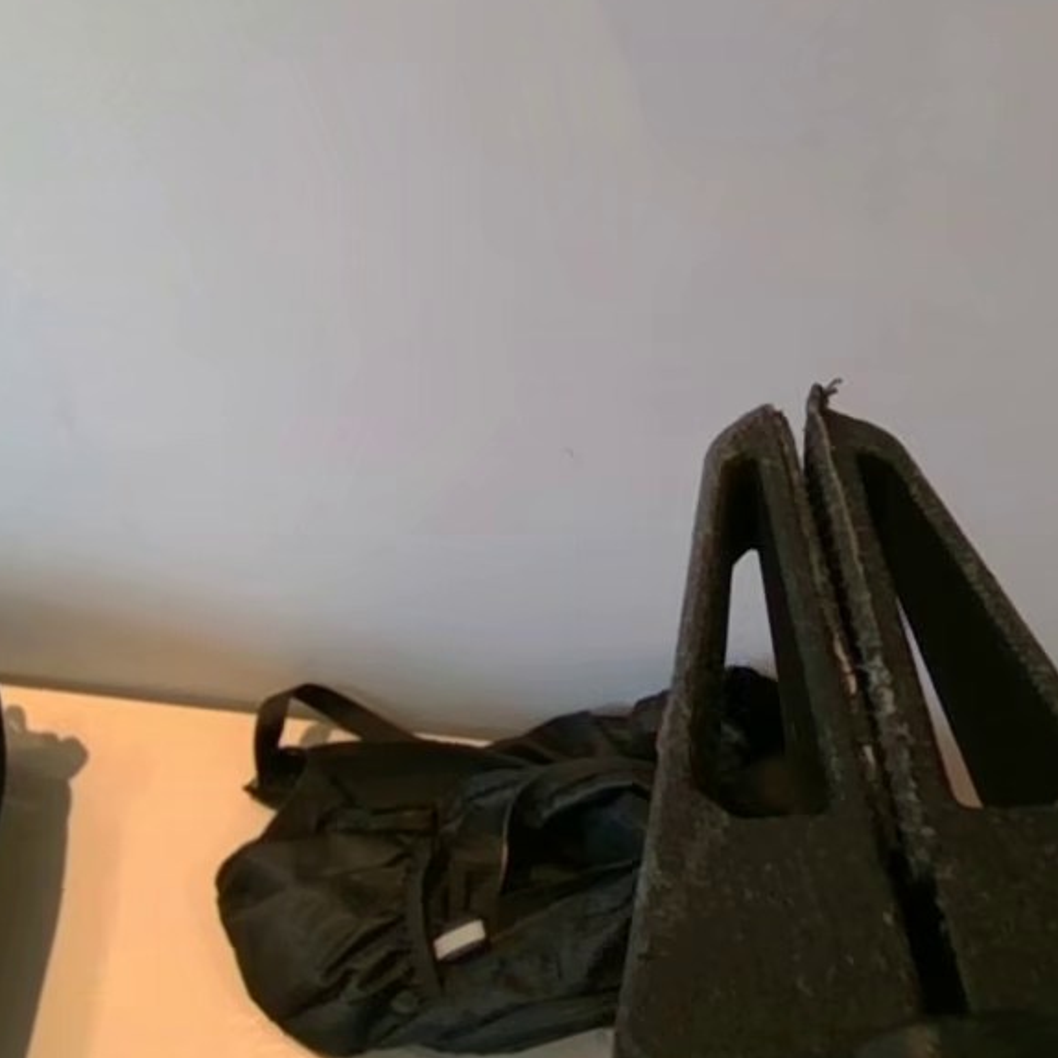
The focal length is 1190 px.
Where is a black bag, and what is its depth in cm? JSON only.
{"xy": [423, 898], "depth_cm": 78.8}
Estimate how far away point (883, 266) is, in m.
0.590
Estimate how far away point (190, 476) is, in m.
0.779
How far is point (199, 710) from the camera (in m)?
0.995
